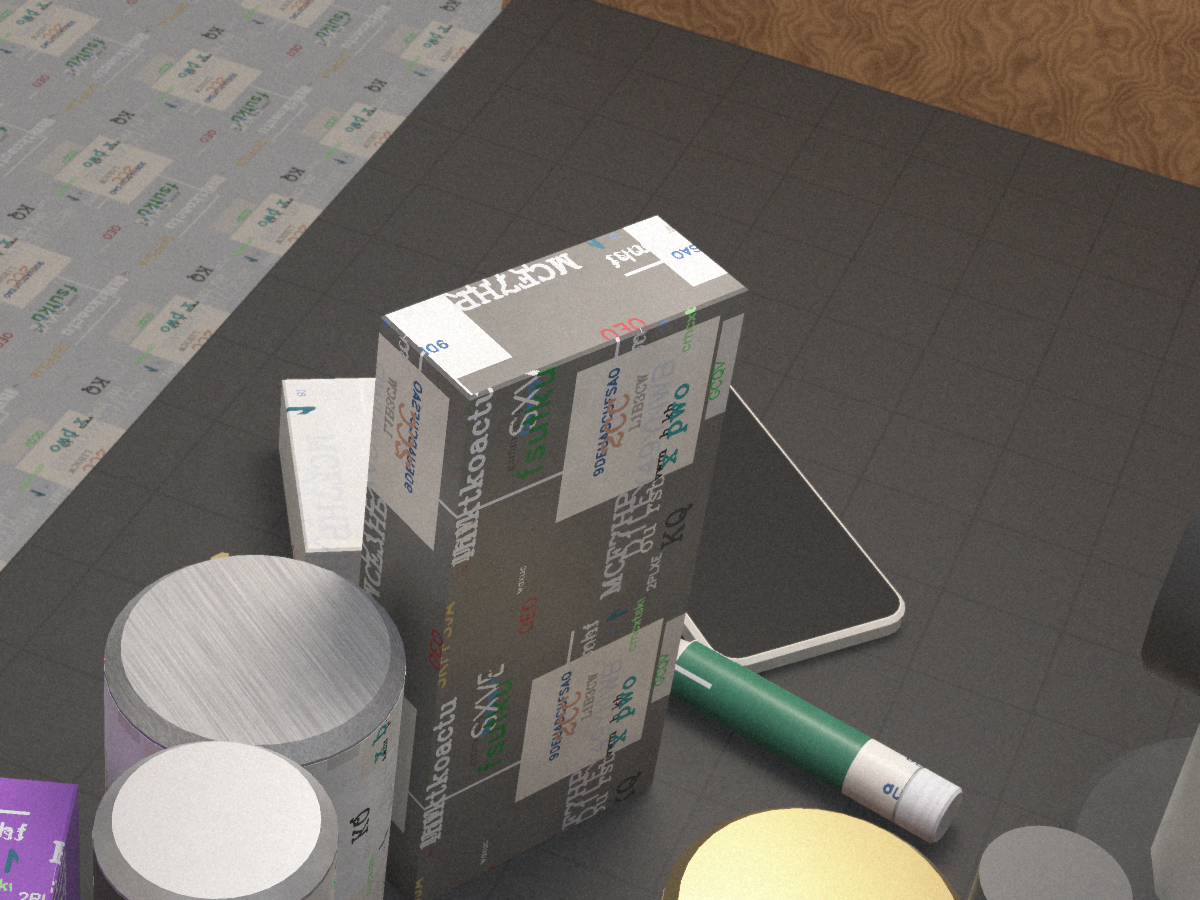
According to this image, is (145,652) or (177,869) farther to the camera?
(145,652)

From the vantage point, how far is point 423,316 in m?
0.613

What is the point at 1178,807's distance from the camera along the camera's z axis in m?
0.690

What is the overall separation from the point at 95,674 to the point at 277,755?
0.690ft

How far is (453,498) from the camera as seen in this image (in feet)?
2.013

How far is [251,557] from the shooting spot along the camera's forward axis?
0.651 m

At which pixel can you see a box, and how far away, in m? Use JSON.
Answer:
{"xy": [541, 535], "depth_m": 0.643}

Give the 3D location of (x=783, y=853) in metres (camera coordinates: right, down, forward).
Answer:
(0.050, 0.110, 0.696)

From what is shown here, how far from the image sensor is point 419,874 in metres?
0.701

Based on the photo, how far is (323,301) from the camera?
91.7 centimetres

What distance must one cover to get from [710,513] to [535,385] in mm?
245

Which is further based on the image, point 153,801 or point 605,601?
point 605,601

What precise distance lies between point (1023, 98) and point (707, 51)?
0.134m

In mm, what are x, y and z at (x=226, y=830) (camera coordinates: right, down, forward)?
(-81, 82, 551)

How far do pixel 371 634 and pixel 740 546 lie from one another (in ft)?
0.725

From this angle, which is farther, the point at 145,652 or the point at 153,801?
the point at 145,652

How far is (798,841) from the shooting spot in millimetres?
700

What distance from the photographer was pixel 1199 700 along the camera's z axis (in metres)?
0.813

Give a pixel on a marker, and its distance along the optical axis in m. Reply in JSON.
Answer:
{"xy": [815, 741], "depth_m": 0.756}
